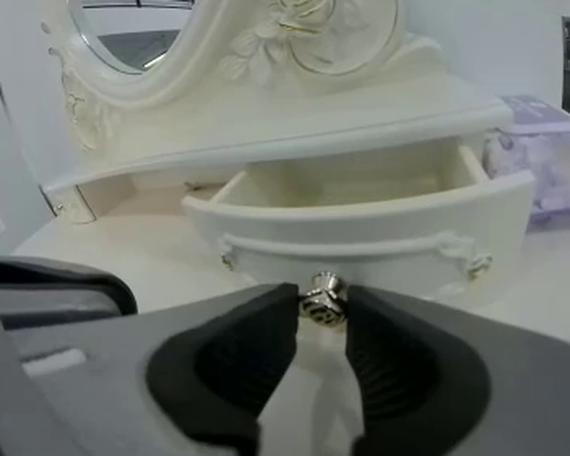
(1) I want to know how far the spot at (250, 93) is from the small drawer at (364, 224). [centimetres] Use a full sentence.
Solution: The distance of the spot at (250, 93) from the small drawer at (364, 224) is about 23.5 cm.
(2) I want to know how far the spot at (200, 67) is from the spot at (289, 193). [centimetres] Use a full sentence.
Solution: The distance of the spot at (200, 67) from the spot at (289, 193) is about 19.8 cm.
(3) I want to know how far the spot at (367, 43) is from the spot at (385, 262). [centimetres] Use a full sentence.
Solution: The distance of the spot at (367, 43) from the spot at (385, 262) is about 19.8 cm.
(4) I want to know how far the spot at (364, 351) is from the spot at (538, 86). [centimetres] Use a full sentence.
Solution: The distance of the spot at (364, 351) from the spot at (538, 86) is about 31.1 cm.
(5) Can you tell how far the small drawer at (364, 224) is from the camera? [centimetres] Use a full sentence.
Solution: Measured from the camera, the small drawer at (364, 224) is 10.0 cm away.
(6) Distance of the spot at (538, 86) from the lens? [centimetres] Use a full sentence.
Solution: The spot at (538, 86) lies at roughly 14.8 cm from the camera.
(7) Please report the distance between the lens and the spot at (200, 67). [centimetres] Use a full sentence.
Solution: The picture puts the spot at (200, 67) at a depth of 24.9 cm.
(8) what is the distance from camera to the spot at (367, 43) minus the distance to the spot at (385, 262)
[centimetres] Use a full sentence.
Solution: The distance from the camera to the spot at (367, 43) minus the distance to the spot at (385, 262) comes out to 6.7 cm.
